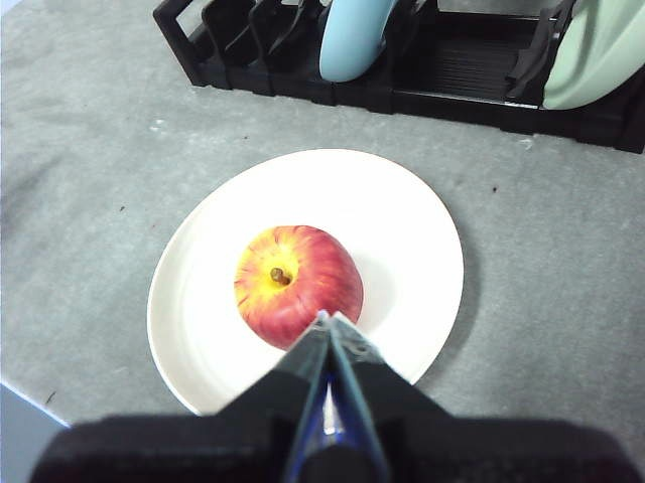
The depth of the spot at (293, 81) is 403 mm.
From where the picture was taken, the yellow plate at (403, 231) is about 298 mm away.
The extra depth of the spot at (463, 160) over the apple at (294, 285) is 104 mm.
